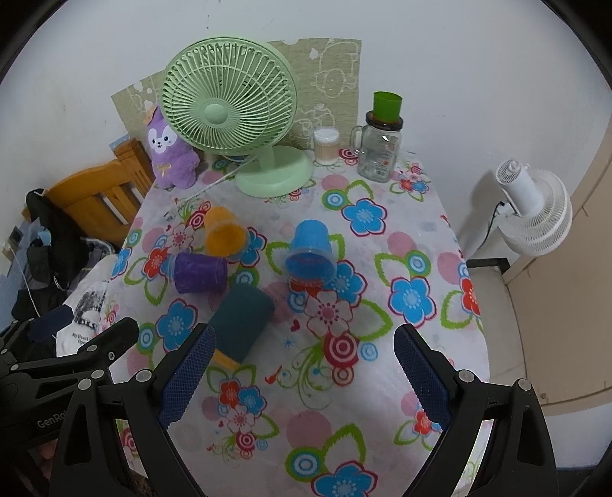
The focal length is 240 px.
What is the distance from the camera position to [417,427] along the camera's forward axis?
0.767ft

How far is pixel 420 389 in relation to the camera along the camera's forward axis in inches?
3.13

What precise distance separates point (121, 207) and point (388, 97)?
852 mm

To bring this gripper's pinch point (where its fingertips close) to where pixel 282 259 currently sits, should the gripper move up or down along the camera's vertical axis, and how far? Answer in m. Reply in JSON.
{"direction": "up", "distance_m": 0.040}

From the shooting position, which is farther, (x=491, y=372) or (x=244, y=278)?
(x=491, y=372)

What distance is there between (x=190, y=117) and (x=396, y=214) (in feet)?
1.284

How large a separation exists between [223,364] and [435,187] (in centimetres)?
74.3

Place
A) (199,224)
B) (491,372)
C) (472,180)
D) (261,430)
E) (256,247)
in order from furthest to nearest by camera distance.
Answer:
1. (491,372)
2. (472,180)
3. (199,224)
4. (256,247)
5. (261,430)

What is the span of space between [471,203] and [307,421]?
0.857 metres

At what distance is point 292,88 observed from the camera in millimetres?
254

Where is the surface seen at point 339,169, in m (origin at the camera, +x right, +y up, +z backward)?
(0.079, 0.205, -0.495)

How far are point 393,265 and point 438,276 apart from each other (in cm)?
8.2

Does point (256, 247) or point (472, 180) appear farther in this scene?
point (472, 180)

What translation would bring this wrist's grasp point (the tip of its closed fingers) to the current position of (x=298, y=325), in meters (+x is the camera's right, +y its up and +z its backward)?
(-0.008, -0.055, -0.198)

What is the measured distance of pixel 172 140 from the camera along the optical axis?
1.360ft

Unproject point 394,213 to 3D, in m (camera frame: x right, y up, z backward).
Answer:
(0.174, 0.093, -0.422)

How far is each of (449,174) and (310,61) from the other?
1.699ft

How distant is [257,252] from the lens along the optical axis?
393 mm

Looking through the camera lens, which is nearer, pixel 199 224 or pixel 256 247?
pixel 256 247

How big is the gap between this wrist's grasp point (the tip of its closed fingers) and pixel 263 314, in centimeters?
18.2

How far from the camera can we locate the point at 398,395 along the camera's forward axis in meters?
0.263

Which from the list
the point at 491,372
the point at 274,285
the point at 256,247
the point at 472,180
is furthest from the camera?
the point at 491,372

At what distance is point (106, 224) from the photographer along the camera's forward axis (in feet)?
2.269

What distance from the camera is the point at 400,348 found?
10.6 cm

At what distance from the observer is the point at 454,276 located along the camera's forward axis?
0.345 meters

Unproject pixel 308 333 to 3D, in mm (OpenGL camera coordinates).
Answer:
(6, -101, -320)

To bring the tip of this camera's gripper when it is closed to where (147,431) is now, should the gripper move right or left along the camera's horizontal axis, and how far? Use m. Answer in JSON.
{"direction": "left", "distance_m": 0.046}
